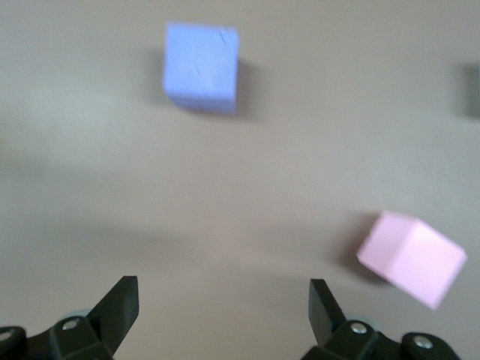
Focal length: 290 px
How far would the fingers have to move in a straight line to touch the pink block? Roughly 19.4 cm.
